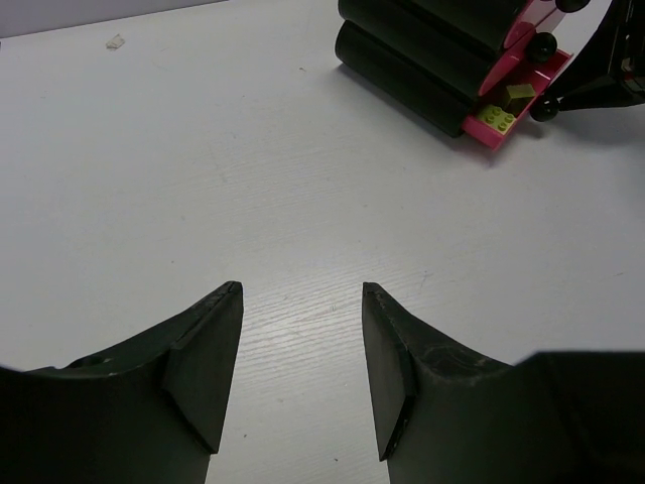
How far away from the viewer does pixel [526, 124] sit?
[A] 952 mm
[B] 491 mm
B
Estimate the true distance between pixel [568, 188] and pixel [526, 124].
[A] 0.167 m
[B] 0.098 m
B
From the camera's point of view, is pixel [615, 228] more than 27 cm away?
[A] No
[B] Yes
B
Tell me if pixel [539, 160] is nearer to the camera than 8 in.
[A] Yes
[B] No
B
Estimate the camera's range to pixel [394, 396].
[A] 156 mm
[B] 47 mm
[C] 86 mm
C
